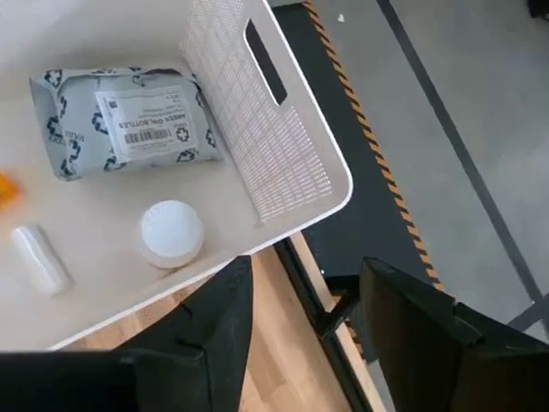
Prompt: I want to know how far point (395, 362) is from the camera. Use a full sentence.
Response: From the lens, point (395, 362) is about 83 mm away.

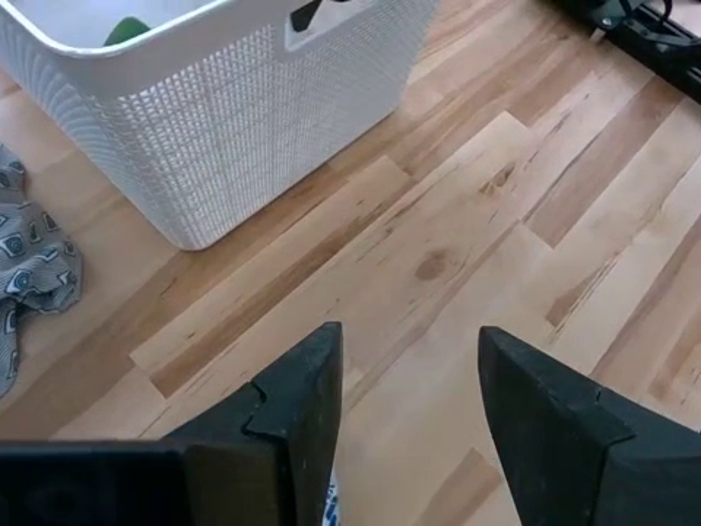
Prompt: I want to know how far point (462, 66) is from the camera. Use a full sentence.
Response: From the lens, point (462, 66) is about 516 mm away.

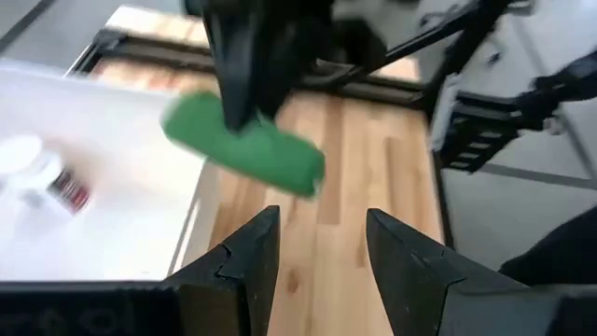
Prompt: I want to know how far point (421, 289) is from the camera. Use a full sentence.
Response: From the lens, point (421, 289) is about 71 mm away.

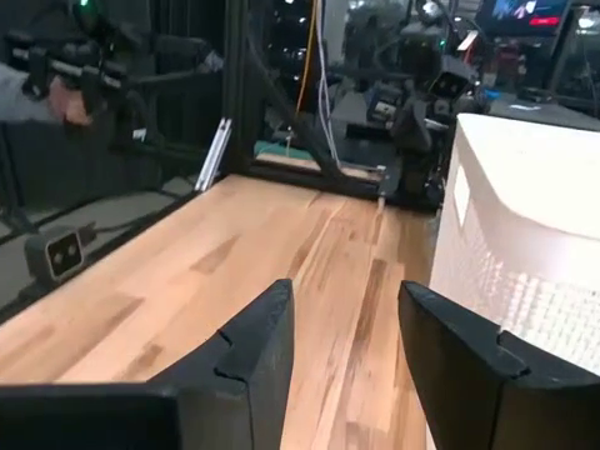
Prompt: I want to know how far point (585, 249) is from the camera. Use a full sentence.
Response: From the lens, point (585, 249) is about 151 mm away.

